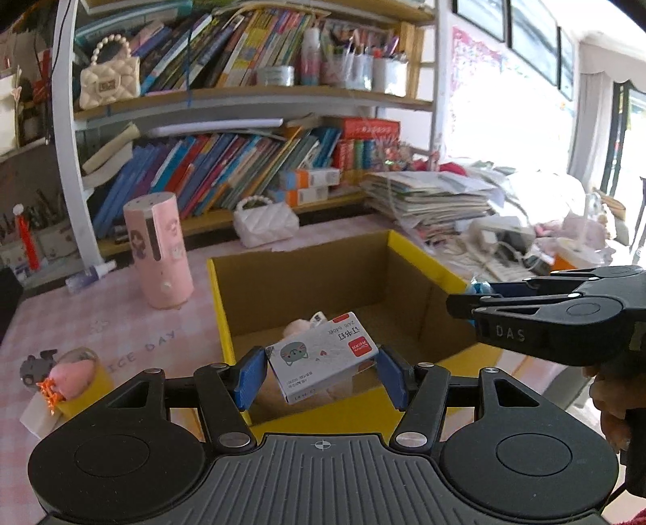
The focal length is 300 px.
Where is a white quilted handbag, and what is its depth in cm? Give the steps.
Position in the image: (270, 223)
Edge pixels: (233, 227), (292, 211)
Apparent size = sqrt((292 - 233)^2 + (227 - 211)^2) = 61 px
Actual size ≈ 12.9 cm
Depth = focal length * actual size / apparent size = 300 * 12.9 / 61 = 63.4 cm
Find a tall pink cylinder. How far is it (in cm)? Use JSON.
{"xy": [151, 215], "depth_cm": 34.3}
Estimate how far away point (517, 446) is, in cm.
5.0
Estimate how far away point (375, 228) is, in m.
0.707
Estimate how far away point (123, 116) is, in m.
0.479
